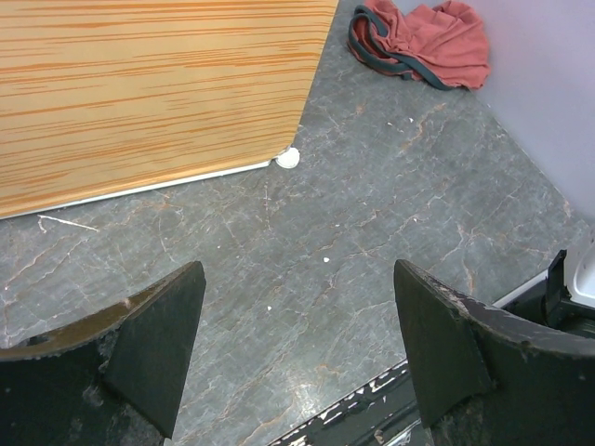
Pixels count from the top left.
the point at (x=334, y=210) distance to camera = 509 mm.
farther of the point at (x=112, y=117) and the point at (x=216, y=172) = The point at (x=216, y=172).
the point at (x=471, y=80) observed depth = 702 mm.
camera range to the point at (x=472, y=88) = 709 mm.
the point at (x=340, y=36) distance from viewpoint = 708 mm.
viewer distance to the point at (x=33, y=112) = 302 mm.
